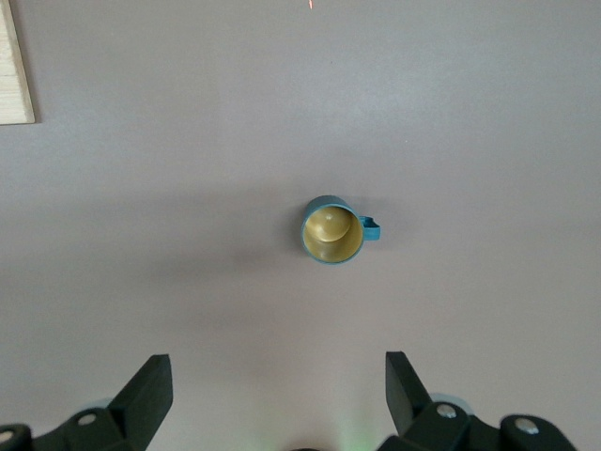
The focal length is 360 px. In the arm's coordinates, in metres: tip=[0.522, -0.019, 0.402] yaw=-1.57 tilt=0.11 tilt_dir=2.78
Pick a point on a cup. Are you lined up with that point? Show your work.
Cup: at (334, 232)
Going straight down, the gripper lands at: (303, 207)
Offset right in the picture ≈ 0.048 m
Offset up in the picture ≈ -0.038 m
Picture right, in the arm's axes = (cos(yaw), sin(yaw)) = (cos(-1.57), sin(-1.57)) = (0.001, -1.000)
Picture up, in the arm's axes = (-sin(yaw), cos(yaw)) = (1.000, 0.001)
Move = offset right × picture right + offset up × picture up = 0.048 × (0.001, -1.000) + (-0.038) × (1.000, 0.001) = (-0.038, -0.048) m
Target = tip + move = (0.522, -0.019) + (-0.038, -0.048) = (0.484, -0.067) m
Distance to move = √((-0.038)² + (-0.048)²) = 0.061 m
Lined up (within 0.02 m)? 0.061 ≥ 0.02, so no
